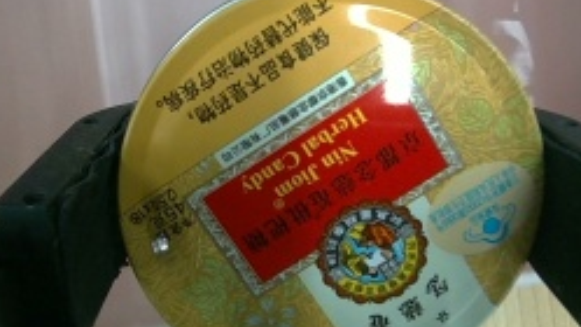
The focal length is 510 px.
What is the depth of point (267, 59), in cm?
7.2
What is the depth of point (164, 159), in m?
0.074
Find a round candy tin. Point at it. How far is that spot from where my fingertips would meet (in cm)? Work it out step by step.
Where the fingertips would meet: pixel (316, 132), depth: about 11.2 cm
Round candy tin: pixel (330, 167), depth: about 7.4 cm
Ahead = object depth - fingertip depth = 7.4 - 11.2 = -3.8 cm
Right of the fingertips: about -0.1 cm
Down from the fingertips: about 0.3 cm
Distance = sqrt(ahead^2 + right^2 + down^2) = sqrt((-3.8)^2 + (-0.1)^2 + 0.3^2) = 3.8 cm
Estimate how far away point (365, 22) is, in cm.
7.2
